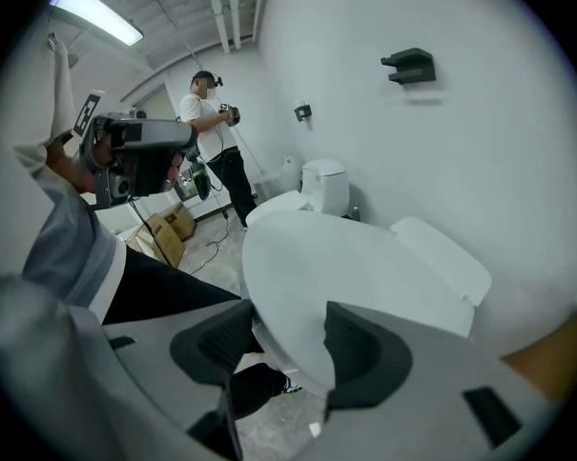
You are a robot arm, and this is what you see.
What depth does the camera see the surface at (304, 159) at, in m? 1.784 metres
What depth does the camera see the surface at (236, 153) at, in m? 1.216 metres
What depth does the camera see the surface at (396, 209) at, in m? 0.688 metres
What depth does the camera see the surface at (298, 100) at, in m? 1.126 metres
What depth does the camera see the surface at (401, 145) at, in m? 0.491 metres
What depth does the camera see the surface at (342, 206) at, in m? 0.899 metres
